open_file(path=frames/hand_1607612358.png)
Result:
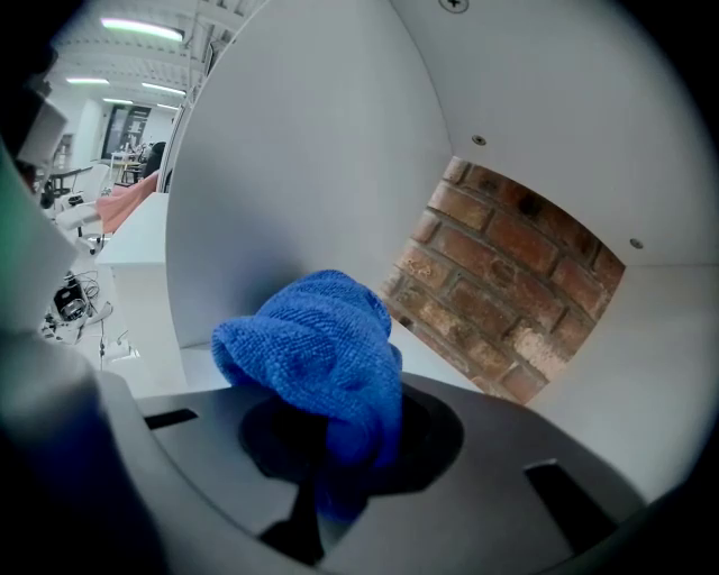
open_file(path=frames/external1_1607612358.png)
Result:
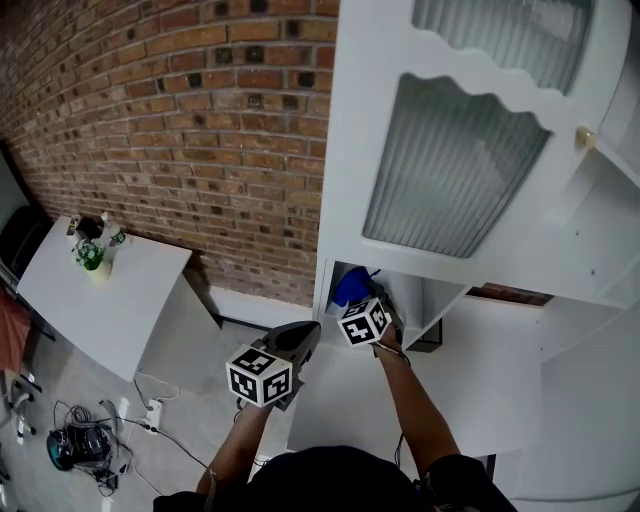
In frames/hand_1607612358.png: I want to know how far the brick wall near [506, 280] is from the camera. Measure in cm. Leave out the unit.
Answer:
20.9
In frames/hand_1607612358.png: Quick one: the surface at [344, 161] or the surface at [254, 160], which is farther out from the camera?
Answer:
surface at [344, 161]
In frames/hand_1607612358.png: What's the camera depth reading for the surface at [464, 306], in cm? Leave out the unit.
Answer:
24.9
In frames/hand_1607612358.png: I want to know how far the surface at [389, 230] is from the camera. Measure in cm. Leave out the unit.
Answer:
16.9
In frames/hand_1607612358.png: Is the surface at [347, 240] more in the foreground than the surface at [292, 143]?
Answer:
no
